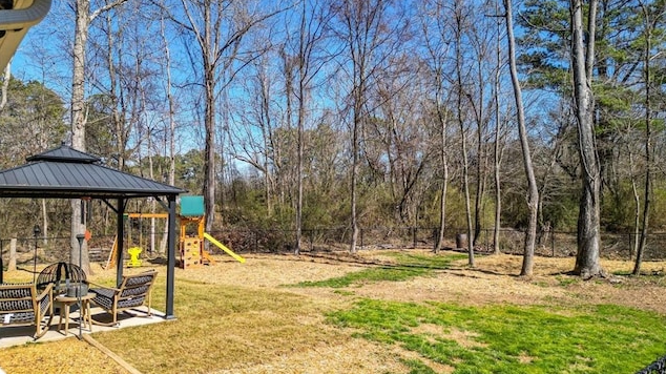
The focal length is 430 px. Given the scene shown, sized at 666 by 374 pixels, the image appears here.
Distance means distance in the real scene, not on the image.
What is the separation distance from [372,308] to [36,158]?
5831 millimetres

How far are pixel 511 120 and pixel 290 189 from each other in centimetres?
1174

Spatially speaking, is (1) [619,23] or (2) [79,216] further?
(1) [619,23]

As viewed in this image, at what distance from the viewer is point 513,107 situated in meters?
21.7

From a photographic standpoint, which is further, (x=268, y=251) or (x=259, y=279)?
(x=268, y=251)

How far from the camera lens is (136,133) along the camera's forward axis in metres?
21.4

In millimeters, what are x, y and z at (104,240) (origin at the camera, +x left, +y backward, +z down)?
(9518, -17824, 2209)

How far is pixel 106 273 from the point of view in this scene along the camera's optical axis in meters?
11.5

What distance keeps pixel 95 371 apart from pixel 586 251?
11621 millimetres

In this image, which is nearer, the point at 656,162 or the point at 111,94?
the point at 656,162

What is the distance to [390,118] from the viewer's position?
75.3 feet

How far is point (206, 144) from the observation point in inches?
692

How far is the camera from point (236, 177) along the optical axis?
27.0m

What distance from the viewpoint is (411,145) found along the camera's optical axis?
22440 millimetres

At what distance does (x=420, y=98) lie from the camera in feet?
72.1

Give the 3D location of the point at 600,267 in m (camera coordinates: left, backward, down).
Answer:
(-7.13, -11.37, 2.14)

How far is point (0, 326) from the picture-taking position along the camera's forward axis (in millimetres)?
5267

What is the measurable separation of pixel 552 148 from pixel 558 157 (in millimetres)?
568

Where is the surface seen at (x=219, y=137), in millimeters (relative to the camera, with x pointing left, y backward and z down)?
(7002, -26264, -3068)

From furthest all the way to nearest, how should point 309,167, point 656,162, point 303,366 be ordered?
point 309,167 > point 656,162 > point 303,366

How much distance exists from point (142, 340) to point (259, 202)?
1532 centimetres

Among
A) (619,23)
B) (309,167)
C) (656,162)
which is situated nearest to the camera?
(656,162)

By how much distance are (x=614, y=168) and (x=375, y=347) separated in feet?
66.7
